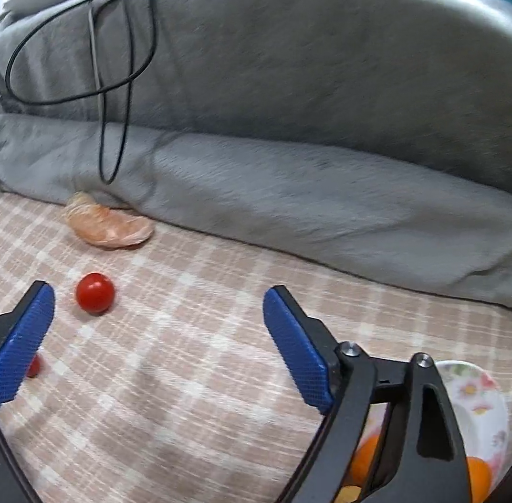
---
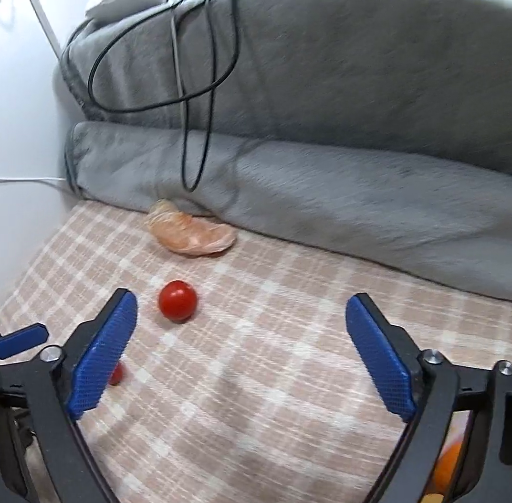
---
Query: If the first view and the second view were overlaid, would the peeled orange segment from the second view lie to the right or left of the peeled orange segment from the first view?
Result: right
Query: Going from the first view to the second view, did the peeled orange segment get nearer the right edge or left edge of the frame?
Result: right edge
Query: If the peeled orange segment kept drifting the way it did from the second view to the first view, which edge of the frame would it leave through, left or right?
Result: left
